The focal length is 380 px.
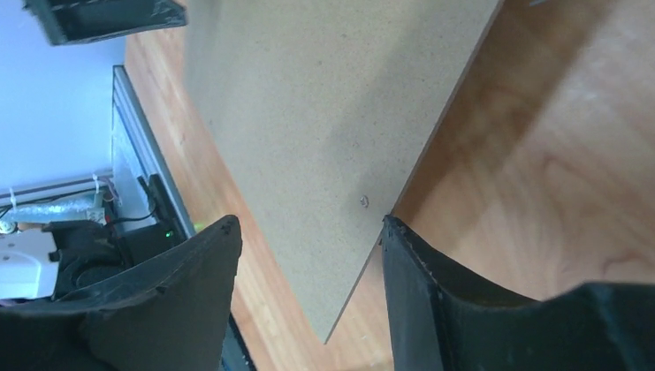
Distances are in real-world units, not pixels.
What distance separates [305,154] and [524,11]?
119 mm

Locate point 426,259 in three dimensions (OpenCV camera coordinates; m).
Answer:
(0.025, 0.019, 0.097)

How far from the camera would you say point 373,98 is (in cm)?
16.3

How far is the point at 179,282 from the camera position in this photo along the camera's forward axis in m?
0.09

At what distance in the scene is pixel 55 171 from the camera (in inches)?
28.84

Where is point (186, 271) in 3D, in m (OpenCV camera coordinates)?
(-0.034, 0.021, 0.092)

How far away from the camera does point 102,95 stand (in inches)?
25.60

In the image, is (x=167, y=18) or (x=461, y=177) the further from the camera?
(x=167, y=18)

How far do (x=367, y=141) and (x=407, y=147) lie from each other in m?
0.02

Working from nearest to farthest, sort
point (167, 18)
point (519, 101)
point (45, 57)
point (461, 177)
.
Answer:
point (519, 101) → point (461, 177) → point (167, 18) → point (45, 57)

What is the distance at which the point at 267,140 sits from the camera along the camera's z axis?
242 mm

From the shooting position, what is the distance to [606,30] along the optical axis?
0.398 ft

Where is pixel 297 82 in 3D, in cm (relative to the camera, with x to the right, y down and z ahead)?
(-1.7, -5.7, 20.7)

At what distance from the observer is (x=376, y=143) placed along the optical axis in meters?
0.16

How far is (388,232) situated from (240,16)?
201mm

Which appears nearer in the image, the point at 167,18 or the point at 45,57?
the point at 167,18

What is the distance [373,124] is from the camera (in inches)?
6.48

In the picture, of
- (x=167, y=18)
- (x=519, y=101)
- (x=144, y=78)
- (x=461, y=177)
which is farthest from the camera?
(x=144, y=78)

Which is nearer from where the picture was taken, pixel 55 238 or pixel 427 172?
pixel 427 172

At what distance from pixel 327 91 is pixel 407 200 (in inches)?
2.78

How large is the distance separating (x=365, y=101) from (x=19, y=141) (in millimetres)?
722

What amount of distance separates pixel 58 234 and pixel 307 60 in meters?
0.39

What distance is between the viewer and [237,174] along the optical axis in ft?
0.95
